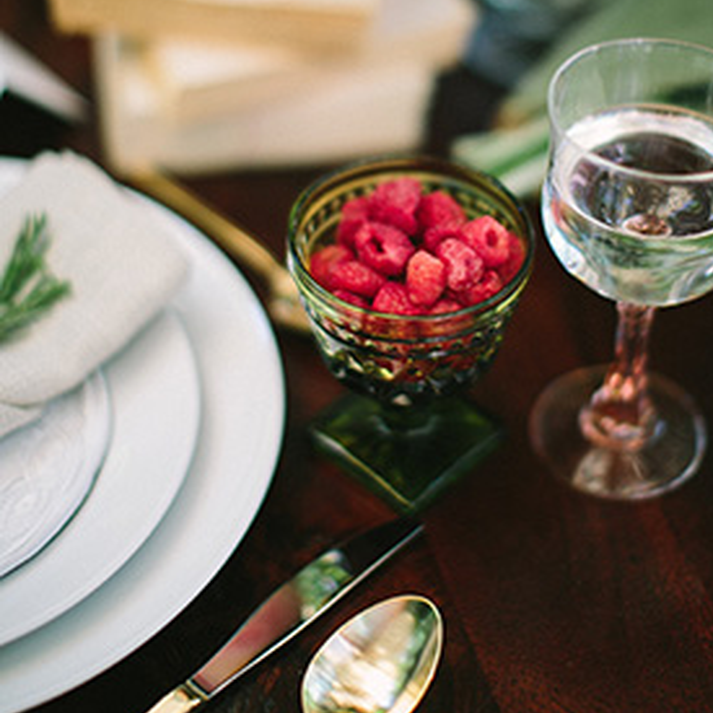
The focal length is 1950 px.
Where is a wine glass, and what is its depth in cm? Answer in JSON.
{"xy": [644, 242], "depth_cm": 61.3}
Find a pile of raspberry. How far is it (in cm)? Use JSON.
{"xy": [416, 252], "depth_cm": 63.3}
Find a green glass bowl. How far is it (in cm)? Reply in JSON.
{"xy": [405, 346], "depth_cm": 62.1}
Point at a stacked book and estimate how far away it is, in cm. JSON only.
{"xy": [255, 14], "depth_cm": 80.5}
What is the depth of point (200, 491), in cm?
63.2
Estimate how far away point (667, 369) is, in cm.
70.9
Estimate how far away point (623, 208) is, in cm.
62.3
